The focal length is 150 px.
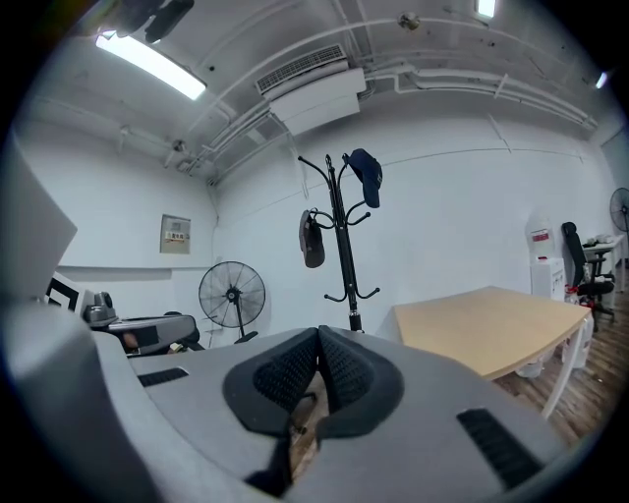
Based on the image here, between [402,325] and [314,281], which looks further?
[314,281]

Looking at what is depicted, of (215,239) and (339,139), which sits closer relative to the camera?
(339,139)

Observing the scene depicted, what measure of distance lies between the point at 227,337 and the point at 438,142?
3.97m

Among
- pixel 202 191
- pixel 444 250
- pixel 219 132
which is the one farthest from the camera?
pixel 202 191

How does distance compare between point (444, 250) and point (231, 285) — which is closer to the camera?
point (444, 250)

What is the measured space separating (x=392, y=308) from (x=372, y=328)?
0.927 feet

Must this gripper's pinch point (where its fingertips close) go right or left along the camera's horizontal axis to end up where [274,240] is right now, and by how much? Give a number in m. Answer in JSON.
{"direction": "left", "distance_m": 0.557}

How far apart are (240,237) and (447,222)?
265.5cm

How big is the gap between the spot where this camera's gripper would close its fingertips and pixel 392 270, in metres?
1.40

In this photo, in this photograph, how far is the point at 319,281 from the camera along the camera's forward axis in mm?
1597

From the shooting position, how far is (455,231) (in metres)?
1.08

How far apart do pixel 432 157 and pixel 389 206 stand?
0.76m

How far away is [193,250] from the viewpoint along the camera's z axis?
6.698 feet

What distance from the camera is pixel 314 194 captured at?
1702mm

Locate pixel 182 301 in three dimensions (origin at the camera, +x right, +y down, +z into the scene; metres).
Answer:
(-2.041, 0.724, 1.721)

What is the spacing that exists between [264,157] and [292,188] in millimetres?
923

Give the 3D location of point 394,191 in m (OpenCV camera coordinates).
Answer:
(0.767, -0.622, 1.330)

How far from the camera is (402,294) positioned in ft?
4.12

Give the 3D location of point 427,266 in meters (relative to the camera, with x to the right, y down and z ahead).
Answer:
(0.996, 0.125, 1.179)

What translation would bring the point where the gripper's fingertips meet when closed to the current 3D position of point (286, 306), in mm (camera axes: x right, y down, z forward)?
(-381, 602, 1651)

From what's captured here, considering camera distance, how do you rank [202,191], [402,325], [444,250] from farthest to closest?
[202,191], [444,250], [402,325]

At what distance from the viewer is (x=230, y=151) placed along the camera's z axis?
1.97 metres

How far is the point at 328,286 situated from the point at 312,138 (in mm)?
1972

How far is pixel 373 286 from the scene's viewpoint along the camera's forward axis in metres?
1.37

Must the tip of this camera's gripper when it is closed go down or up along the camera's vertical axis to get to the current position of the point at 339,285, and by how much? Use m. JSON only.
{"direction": "down", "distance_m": 0.282}

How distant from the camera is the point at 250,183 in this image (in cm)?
219.3

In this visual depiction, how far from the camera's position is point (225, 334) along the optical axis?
6.866ft
